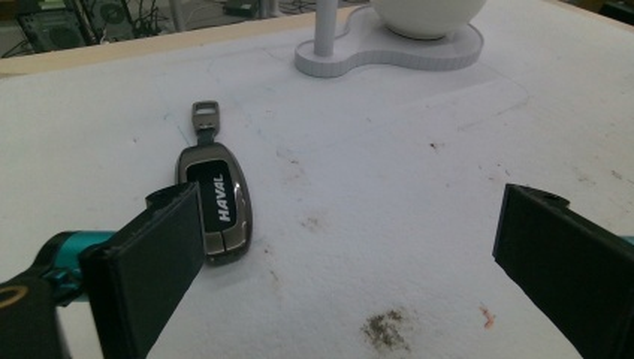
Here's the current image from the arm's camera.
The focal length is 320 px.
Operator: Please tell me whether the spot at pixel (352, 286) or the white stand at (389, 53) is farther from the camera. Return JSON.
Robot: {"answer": "white stand at (389, 53)"}
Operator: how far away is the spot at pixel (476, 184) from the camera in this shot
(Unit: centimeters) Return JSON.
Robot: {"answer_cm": 23.0}
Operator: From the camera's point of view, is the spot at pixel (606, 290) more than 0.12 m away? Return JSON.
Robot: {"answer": false}
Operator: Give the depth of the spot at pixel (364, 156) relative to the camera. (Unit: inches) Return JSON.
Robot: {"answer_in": 9.5}
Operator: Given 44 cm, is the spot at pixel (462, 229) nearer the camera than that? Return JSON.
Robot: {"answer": true}
